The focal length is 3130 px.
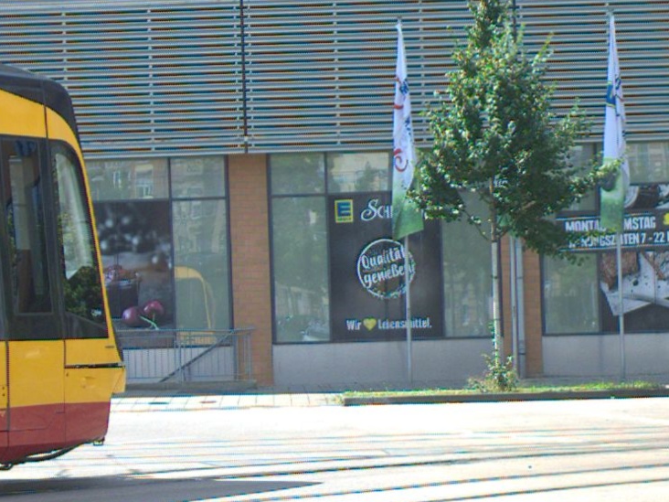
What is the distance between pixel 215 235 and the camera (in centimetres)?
6256

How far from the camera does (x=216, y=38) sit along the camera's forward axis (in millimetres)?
61961

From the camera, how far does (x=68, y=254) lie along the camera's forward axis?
80.0 ft

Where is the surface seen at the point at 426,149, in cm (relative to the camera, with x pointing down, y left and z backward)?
(-191, -174, -6000)

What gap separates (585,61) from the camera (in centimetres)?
6193

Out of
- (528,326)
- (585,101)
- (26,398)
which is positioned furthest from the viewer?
(585,101)

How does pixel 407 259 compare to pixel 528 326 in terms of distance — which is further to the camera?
pixel 407 259

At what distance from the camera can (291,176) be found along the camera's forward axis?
62482 millimetres

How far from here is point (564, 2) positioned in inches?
2438

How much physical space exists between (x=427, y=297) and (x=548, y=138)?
31.7ft

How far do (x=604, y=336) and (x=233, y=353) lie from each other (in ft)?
24.2

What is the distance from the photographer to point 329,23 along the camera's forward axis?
62.0m

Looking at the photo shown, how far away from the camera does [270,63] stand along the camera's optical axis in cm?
6200

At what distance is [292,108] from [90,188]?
36.9m

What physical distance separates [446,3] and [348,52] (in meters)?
2.14

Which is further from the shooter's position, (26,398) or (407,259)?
(407,259)

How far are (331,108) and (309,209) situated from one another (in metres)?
2.10

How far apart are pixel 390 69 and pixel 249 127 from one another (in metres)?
2.99

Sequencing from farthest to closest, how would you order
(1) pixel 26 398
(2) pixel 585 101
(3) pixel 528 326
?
(2) pixel 585 101, (3) pixel 528 326, (1) pixel 26 398

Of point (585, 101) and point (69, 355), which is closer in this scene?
point (69, 355)

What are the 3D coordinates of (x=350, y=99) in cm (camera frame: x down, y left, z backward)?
(-297, -31, -6193)

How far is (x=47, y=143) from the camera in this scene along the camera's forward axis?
2433 cm

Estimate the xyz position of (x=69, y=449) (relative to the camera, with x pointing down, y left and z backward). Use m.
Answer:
(1.53, 2.06, -24.35)
